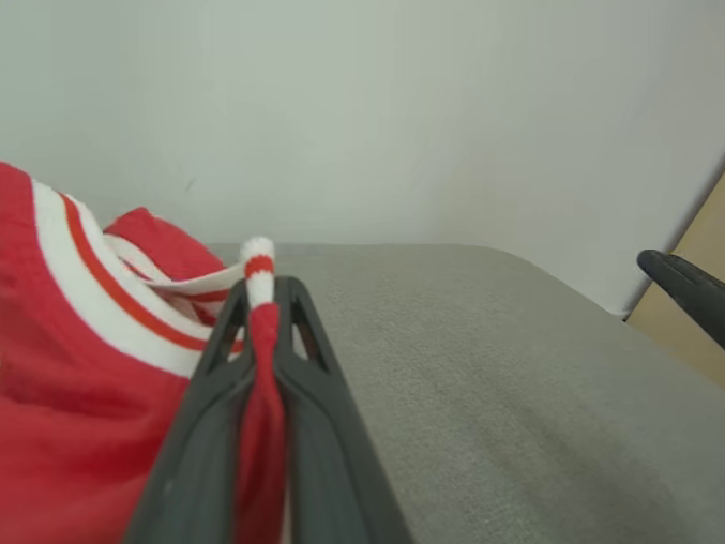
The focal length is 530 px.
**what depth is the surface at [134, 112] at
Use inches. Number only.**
19.3

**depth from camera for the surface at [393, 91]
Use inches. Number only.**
27.2

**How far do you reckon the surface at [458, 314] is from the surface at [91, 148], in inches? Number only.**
15.3

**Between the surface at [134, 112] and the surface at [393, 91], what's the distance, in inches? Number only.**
13.5

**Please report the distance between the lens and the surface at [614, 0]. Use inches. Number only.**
31.0

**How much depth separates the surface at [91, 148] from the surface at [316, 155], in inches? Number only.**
7.3

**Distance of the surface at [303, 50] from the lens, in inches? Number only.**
22.9

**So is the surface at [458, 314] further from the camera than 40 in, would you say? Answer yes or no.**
no

